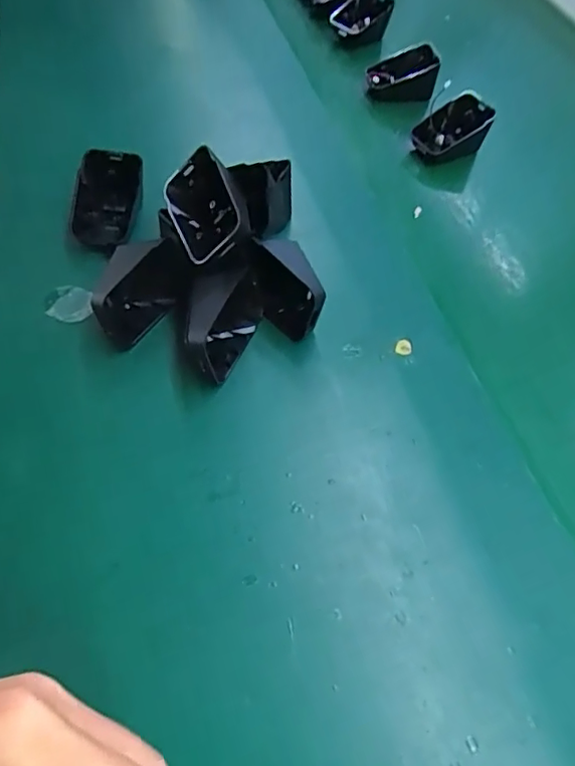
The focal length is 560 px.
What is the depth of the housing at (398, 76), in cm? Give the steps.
Edge pixels: (366, 71), (439, 71)
Physical span: about 7.1 cm
Apparent span = 439 - 366 = 73 px
Depth = focal length * physical span / apparent span = 560 * 7.1 / 73 = 54.5 cm
